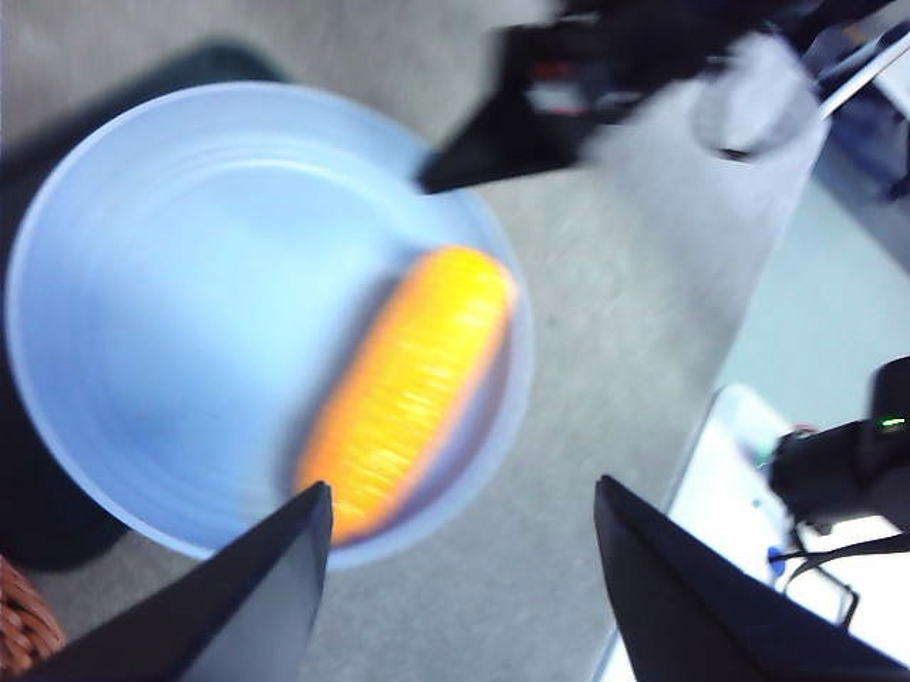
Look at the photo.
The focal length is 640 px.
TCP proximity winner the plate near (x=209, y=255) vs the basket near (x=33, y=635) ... The basket
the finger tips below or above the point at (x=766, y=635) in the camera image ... Above
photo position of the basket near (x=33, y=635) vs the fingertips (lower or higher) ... Lower
